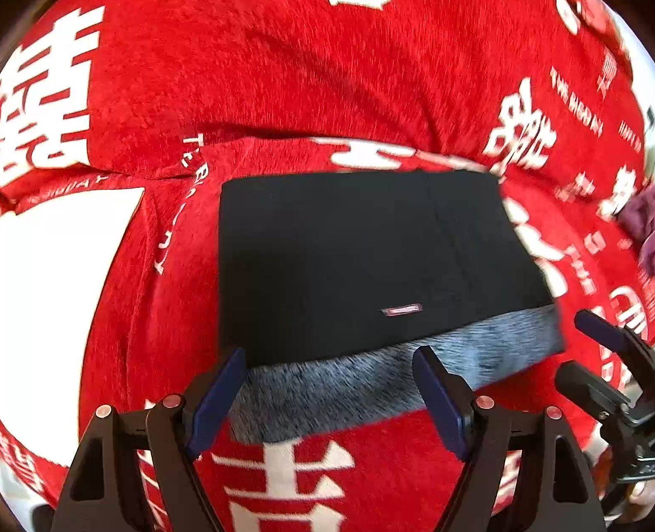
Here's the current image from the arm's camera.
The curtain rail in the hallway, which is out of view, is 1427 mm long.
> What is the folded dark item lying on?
It is lying on a rumpled red blanket with writing on it.
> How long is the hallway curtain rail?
1427 mm
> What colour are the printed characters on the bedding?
White
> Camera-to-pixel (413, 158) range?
around 37.9 centimetres
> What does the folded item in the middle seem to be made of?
Soft fabric
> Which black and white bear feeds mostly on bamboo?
The giant panda
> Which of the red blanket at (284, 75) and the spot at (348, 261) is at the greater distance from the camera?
the red blanket
